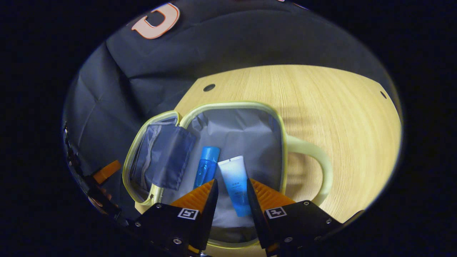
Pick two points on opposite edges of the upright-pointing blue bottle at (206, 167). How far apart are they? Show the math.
Physical size ≈ 3.6 cm
Edge pixels: (197, 166), (216, 170)
Size in the image = √((216 - 197)² + (170 - 166)²) = 19 px
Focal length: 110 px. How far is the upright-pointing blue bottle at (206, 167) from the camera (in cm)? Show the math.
Depth = focal length · physical size / size in the image = 110 · 3.6 / 19 = 20.8 cm
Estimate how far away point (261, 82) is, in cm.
34.3
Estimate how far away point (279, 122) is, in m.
0.166
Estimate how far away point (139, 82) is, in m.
0.470
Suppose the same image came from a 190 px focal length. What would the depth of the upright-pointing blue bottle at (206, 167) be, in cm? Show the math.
Depth = focal length · physical size / size in the image = 190 · 3.6 / 19 = 36.0 cm
